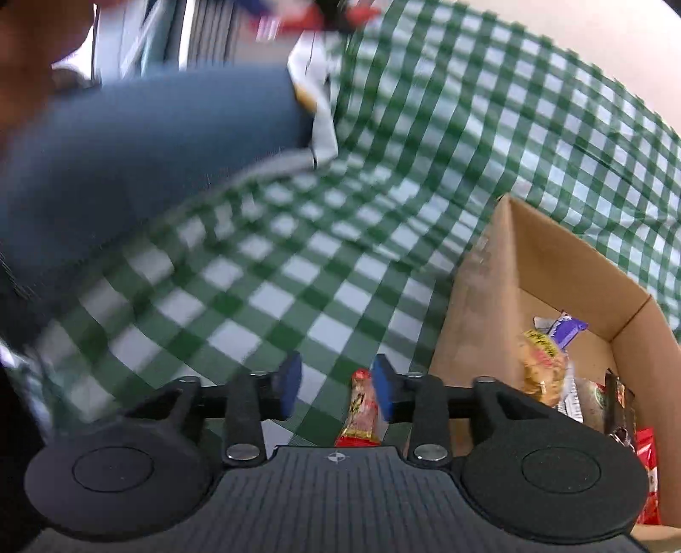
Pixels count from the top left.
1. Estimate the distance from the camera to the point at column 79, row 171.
18.6 cm
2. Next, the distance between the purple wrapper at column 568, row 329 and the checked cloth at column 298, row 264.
30.3 cm
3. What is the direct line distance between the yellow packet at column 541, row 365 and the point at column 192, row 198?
39.7 cm
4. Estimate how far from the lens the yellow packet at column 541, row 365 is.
21.3 cm
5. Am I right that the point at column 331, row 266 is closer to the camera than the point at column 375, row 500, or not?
Nope
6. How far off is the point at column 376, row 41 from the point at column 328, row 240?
40.5 cm
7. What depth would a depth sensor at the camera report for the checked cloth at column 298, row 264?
33.9 cm
